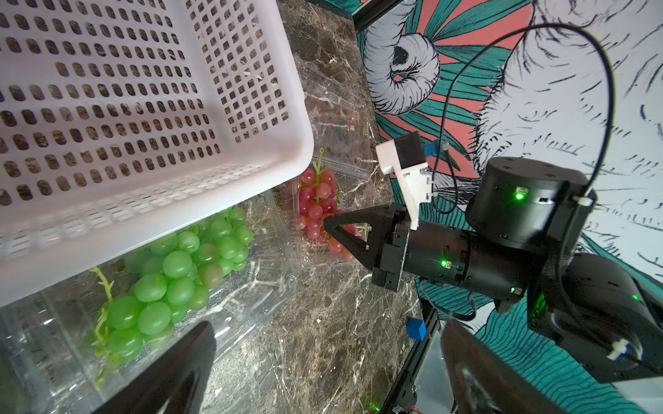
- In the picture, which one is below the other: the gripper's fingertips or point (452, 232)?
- the gripper's fingertips
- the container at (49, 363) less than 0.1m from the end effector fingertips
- no
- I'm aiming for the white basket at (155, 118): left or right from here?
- left
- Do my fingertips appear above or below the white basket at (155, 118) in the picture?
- below
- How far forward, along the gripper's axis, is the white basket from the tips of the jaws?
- about 0.171m
